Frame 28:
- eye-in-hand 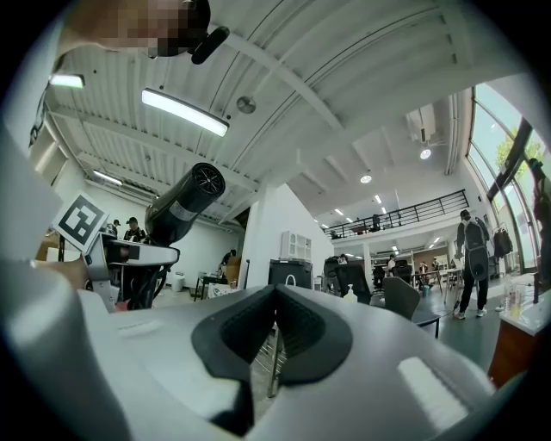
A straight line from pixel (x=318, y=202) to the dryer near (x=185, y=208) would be 8.23 meters long.
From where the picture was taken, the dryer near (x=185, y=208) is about 0.15 meters away.
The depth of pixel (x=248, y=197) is 2.87 meters.
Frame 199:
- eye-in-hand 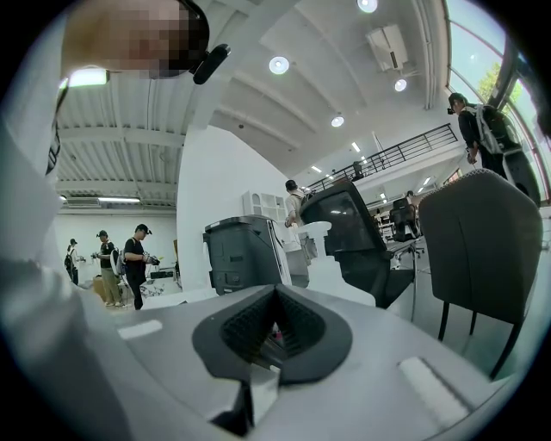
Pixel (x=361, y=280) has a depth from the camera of 0.55 meters.
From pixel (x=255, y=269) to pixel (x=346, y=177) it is 6.30 meters.
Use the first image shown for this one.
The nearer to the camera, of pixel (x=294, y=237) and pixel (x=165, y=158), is pixel (x=165, y=158).
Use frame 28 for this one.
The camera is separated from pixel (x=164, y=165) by 2.26 meters.
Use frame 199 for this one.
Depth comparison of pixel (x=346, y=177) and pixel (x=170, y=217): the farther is pixel (x=346, y=177).
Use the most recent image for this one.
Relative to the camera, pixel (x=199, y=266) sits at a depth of 1.09 meters.
